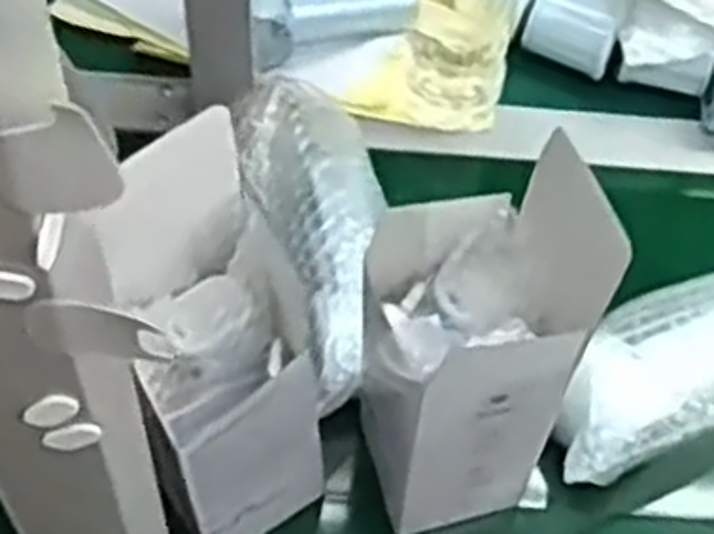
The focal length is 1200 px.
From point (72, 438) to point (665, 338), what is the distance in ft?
1.303

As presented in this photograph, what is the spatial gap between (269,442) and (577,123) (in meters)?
0.364

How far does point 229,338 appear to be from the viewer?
20.65 inches

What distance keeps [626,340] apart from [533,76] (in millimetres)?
235

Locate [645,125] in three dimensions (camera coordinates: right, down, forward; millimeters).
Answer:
(196, -96, 803)

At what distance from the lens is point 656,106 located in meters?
0.801

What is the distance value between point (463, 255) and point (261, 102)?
229 mm

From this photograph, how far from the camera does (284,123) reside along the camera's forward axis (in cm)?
71.1

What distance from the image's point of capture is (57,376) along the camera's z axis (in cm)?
59.6

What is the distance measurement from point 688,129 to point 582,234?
0.351 metres

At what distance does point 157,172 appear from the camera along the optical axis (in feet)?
1.551

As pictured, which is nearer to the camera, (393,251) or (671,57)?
(393,251)

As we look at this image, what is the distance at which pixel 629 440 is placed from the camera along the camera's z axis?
612mm

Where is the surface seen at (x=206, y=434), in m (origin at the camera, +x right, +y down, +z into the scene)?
(-0.063, 0.071, 0.508)

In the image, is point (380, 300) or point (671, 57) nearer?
point (380, 300)

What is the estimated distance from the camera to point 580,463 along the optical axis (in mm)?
609

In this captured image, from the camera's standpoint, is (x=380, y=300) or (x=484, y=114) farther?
(x=484, y=114)

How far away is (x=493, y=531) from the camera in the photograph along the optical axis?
2.239 feet

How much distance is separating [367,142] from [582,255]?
11.85 inches

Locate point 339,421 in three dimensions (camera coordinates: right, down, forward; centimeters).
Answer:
(-1.0, 8.9, 69.1)

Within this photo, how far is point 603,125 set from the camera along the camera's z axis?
0.809 metres
